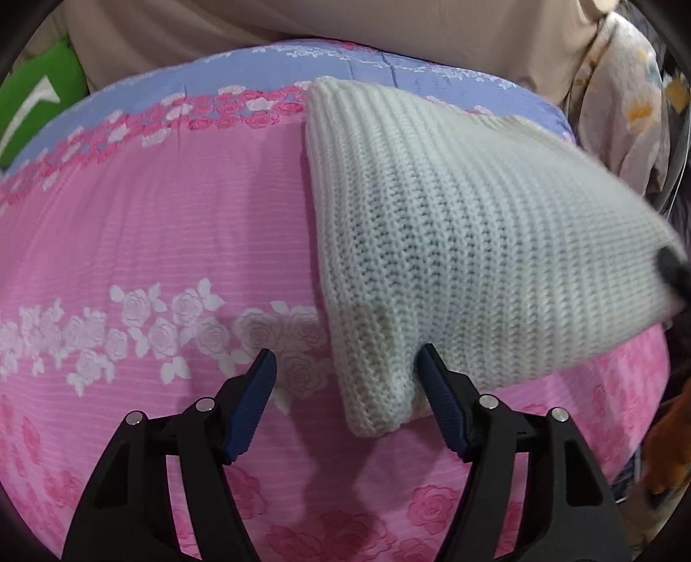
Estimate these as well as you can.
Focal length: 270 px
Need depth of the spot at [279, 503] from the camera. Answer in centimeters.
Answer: 9.3
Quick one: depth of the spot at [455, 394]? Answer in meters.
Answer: 0.077
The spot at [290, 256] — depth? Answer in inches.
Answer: 6.3
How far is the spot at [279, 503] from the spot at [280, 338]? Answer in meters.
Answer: 0.088
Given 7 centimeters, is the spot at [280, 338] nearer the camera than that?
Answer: no
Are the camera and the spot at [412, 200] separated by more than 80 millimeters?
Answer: yes
